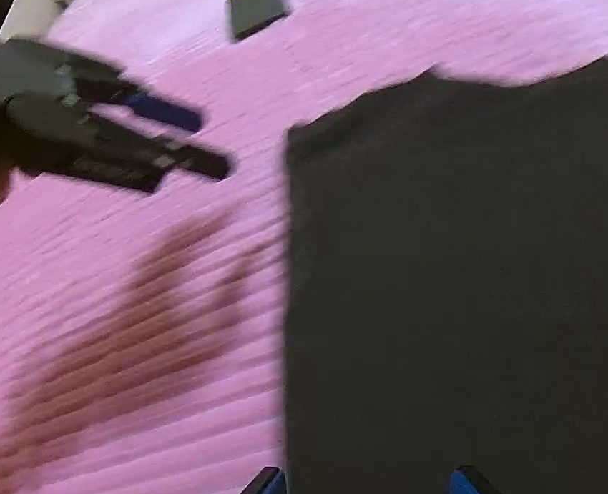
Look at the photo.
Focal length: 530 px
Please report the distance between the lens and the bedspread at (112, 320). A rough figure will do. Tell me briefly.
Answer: The depth of the bedspread at (112, 320) is 13 inches.
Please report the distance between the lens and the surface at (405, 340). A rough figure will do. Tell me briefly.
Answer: The depth of the surface at (405, 340) is 9 inches.
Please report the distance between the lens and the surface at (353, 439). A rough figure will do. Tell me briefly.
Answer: The depth of the surface at (353, 439) is 8 inches.
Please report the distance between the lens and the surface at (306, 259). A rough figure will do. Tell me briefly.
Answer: The depth of the surface at (306, 259) is 12 inches.
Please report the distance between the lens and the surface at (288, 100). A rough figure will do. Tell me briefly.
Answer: The depth of the surface at (288, 100) is 16 inches.
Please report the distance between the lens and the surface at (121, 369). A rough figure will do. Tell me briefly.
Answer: The depth of the surface at (121, 369) is 12 inches.
